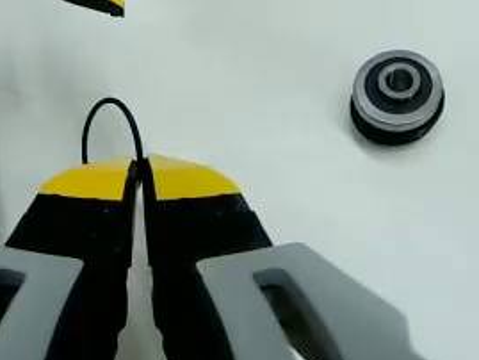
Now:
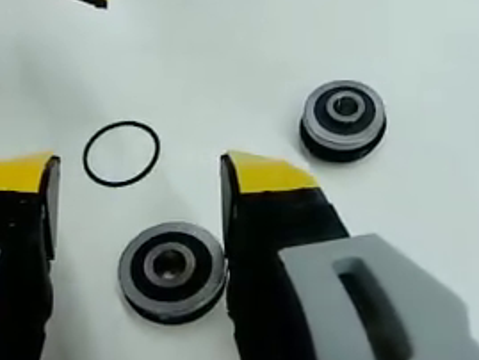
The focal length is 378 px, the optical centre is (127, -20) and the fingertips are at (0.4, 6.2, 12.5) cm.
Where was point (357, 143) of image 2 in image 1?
[415, 121]
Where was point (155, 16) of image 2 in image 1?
[180, 6]
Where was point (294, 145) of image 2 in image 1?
[345, 130]
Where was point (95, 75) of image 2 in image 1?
[123, 76]
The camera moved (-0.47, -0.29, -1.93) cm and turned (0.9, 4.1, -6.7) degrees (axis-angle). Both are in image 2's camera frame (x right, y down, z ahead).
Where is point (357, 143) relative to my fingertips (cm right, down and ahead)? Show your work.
Match in image 1: (415, 121)
Lens distortion: too large to triangulate
Depth ≈ 13.5 cm
Right of the camera ≈ 10.3 cm
Down from the camera ≈ 7.3 cm
From the fingertips = (right, down, depth) - fingertips = (10.3, 7.3, 13.5) - (0.4, 6.2, 12.5) = (9.9, 1.1, 1.0) cm
Between the fingers? no
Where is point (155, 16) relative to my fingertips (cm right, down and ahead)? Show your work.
Match in image 1: (180, 6)
Lens distortion: small
Without the rotation = (180, 6) rotated by (-0.9, -4.1, 6.7) degrees = (149, 16)
Shift in x = 149 - 155 = -6 px, too small to triangulate
Depth ≈ 30.2 cm
Right of the camera = (x - centre x) · depth / focal length = (155 - 127) · 30.2 / 378 = 2.2 cm
Down from the camera = (y - centre y) · depth / focal length = (16 - (-20)) · 30.2 / 378 = 2.9 cm
From the fingertips = (right, down, depth) - fingertips = (2.2, 2.9, 30.2) - (0.4, 6.2, 12.5) = (1.8, -3.3, 17.7) cm
Between the fingers? no
